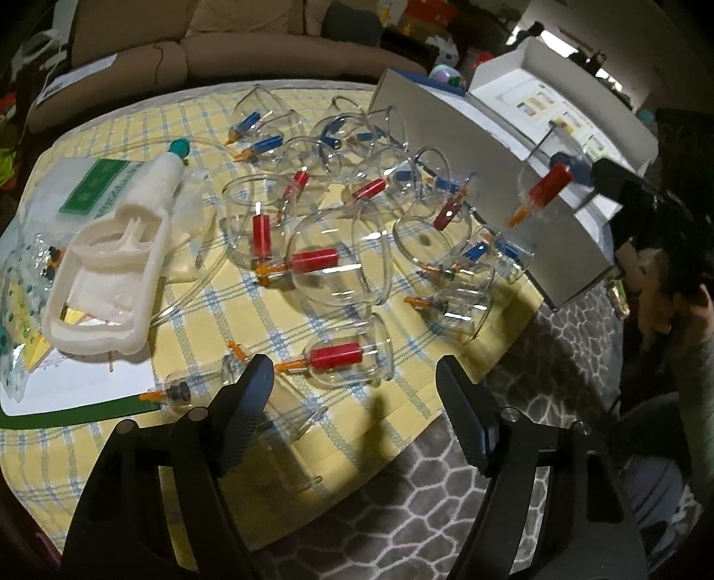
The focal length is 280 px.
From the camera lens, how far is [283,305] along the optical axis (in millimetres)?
187

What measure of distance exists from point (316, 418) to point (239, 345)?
0.216 ft

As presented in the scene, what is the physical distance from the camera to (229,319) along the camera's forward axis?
0.17 metres

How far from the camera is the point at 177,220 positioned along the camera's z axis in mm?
185

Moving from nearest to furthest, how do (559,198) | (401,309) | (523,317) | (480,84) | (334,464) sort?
(559,198), (334,464), (401,309), (523,317), (480,84)

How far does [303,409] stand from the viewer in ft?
0.50

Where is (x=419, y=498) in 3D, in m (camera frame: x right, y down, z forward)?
(0.043, 0.140, 0.141)

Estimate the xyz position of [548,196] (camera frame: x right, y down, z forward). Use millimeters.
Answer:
(109, -51, 120)

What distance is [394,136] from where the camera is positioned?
379mm

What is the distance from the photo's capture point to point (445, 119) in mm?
304

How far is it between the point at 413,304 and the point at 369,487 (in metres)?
0.14

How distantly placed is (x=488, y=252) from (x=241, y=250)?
265 mm

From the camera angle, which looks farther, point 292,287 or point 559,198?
point 292,287

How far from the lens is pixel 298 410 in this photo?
15.1cm

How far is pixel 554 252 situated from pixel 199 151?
42.9cm

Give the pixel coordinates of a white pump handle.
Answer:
(107, 277)

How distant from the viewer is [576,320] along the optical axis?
1.008 feet

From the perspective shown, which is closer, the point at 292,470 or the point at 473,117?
the point at 292,470
